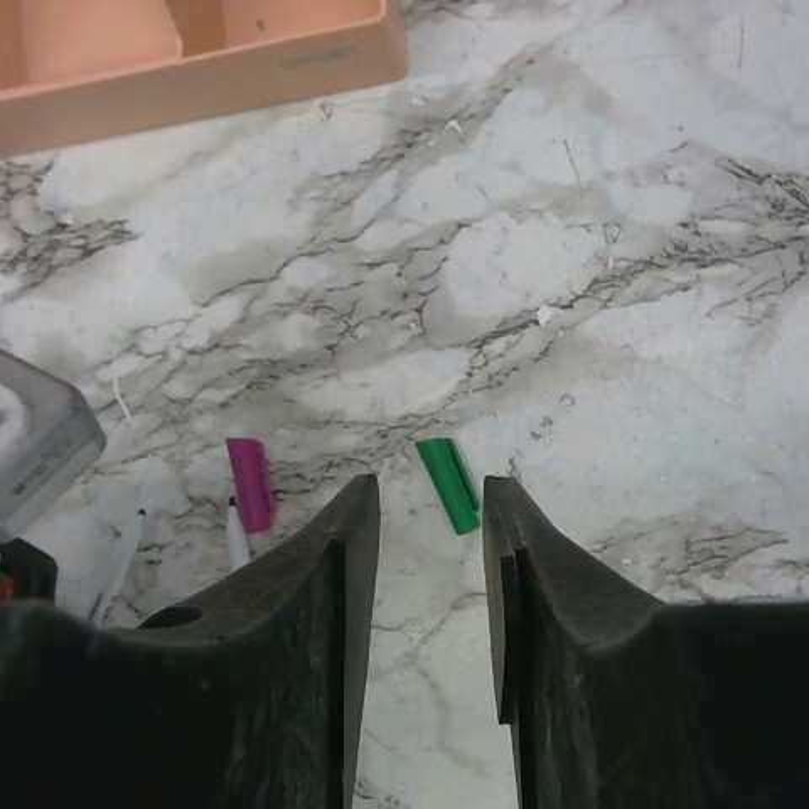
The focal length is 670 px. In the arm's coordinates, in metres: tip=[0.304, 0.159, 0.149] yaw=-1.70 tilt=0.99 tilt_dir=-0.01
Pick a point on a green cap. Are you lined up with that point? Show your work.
Green cap: at (442, 455)
Spot straight below the gripper: (494, 480)
Offset right in the picture ≈ -0.020 m
Offset up in the picture ≈ 0.011 m
Picture right, in the arm's axes = (cos(yaw), sin(yaw)) = (cos(-1.70), sin(-1.70)) = (-0.129, -0.992)
Picture up, in the arm's axes = (-sin(yaw), cos(yaw)) = (0.992, -0.129)
Move = offset right * picture right + offset up * picture up = -0.020 * (-0.129, -0.992) + 0.011 * (0.992, -0.129) = (0.013, 0.018) m
New position = tip + move = (0.304, 0.159) + (0.013, 0.018) = (0.317, 0.177) m
Distance to move = sqrt(0.013^2 + 0.018^2) = 0.022 m
Lined up (within 0.02 m)? 0.022 >= 0.02, so no
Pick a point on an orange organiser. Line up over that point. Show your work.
Orange organiser: at (17, 75)
Spot straight below the gripper: (494, 480)
Offset right in the picture ≈ -0.193 m
Offset up in the picture ≈ 0.169 m
Picture right, in the arm's axes = (cos(yaw), sin(yaw)) = (cos(-1.70), sin(-1.70)) = (-0.129, -0.992)
Picture up, in the arm's axes = (-sin(yaw), cos(yaw)) = (0.992, -0.129)
Move = offset right * picture right + offset up * picture up = -0.193 * (-0.129, -0.992) + 0.169 * (0.992, -0.129) = (0.193, 0.170) m
New position = tip + move = (0.304, 0.159) + (0.193, 0.170) = (0.497, 0.329) m
Distance to move = sqrt(0.193^2 + 0.170^2) = 0.257 m
Lined up to begin with (within 0.02 m)? 0.257 >= 0.02, so no
